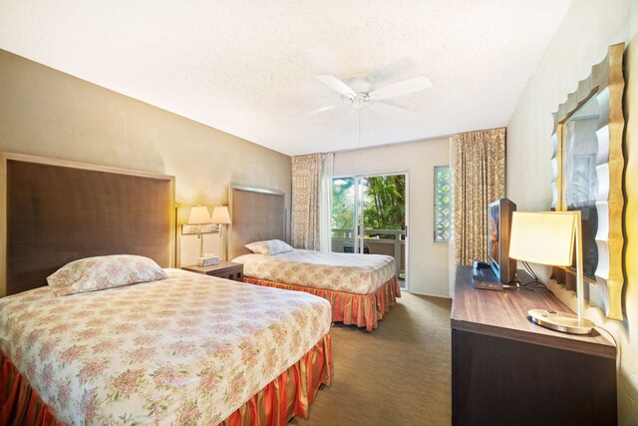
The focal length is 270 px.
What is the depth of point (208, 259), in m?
3.44
